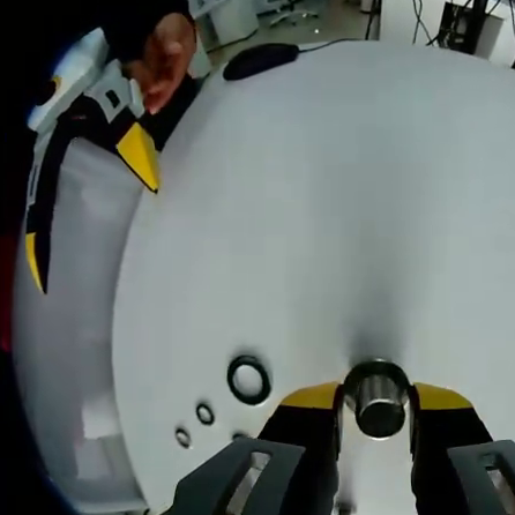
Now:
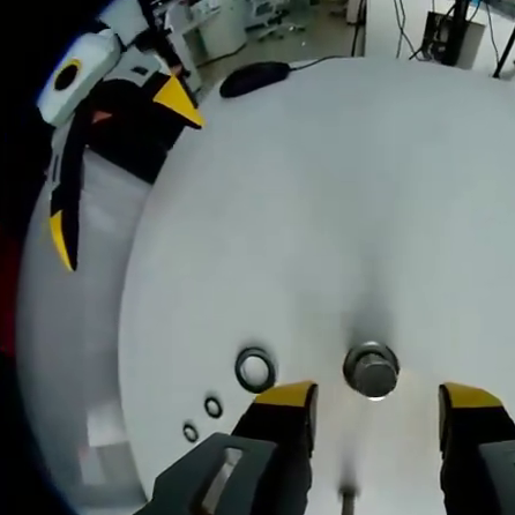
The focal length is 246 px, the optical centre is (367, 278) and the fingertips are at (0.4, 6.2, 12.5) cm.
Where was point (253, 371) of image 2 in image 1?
[247, 381]
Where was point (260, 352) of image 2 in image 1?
[254, 361]
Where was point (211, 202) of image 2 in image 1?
[209, 194]
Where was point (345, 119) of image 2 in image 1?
[357, 105]
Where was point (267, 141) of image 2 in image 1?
[271, 126]
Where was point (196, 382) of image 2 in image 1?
[188, 387]
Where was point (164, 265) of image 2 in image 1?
[158, 261]
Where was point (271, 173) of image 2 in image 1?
[274, 162]
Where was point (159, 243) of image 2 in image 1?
[155, 237]
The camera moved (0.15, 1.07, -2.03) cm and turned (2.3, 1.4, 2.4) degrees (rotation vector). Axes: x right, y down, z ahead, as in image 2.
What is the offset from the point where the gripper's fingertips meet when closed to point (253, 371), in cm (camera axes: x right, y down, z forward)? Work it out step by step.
In image 1: (247, 381)
Lens distortion: too large to triangulate
Depth: about 16.1 cm
Right of the camera: about -8.6 cm
Down from the camera: about 7.0 cm
Offset = (right, down, depth) - fingertips = (-8.6, 7.0, 16.1) - (0.4, 6.2, 12.5) = (-9.0, 0.8, 3.6) cm
Between the fingers? no
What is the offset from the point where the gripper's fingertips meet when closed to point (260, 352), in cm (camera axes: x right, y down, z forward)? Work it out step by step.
In image 1: (254, 361)
Lens distortion: too large to triangulate
Depth: about 16.5 cm
Right of the camera: about -8.0 cm
Down from the camera: about 5.5 cm
Offset = (right, down, depth) - fingertips = (-8.0, 5.5, 16.5) - (0.4, 6.2, 12.5) = (-8.4, -0.7, 4.0) cm
Between the fingers? no
